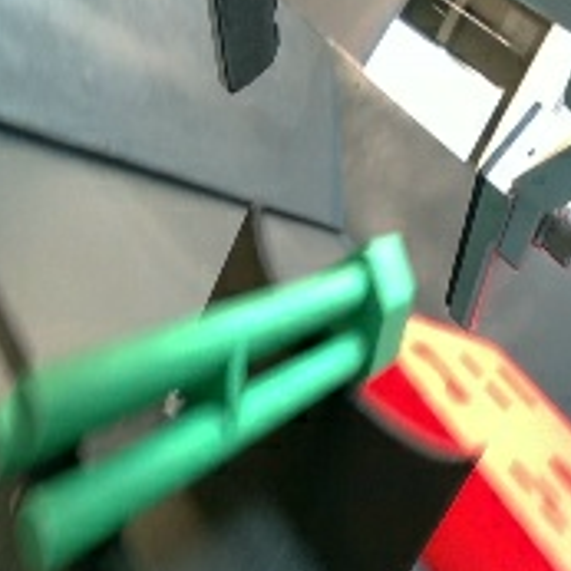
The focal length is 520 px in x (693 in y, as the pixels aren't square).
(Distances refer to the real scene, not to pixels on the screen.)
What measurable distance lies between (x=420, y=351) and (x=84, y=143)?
0.804 ft

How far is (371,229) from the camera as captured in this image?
0.649m

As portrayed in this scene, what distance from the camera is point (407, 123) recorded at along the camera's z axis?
656mm

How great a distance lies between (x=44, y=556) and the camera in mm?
105

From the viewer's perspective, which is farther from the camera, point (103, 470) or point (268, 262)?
point (268, 262)

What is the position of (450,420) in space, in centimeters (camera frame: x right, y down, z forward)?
(8.5, 5.2, 26.0)

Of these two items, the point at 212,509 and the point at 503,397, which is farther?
the point at 503,397

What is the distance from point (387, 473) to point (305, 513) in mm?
38

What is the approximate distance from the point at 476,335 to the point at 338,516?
0.431 metres

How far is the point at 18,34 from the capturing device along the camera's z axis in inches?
12.77

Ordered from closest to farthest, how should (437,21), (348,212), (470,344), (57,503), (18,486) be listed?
(57,503) < (18,486) < (470,344) < (348,212) < (437,21)

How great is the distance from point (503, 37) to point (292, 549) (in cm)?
231.0

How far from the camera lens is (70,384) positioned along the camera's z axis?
106 millimetres

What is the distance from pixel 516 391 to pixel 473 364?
5.3cm

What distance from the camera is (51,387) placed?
104 mm

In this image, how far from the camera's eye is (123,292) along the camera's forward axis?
0.892ft

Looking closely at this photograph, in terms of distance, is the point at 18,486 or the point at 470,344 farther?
the point at 470,344

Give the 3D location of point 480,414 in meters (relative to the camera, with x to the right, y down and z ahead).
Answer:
(0.116, 0.057, 0.299)

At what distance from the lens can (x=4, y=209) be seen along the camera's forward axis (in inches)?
10.25

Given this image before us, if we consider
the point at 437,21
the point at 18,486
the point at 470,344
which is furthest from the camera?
the point at 437,21

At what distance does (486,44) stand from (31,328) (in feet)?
7.597

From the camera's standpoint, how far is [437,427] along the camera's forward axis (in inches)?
10.25

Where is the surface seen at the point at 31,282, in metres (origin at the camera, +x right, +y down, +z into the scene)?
(-0.111, -0.001, 0.235)
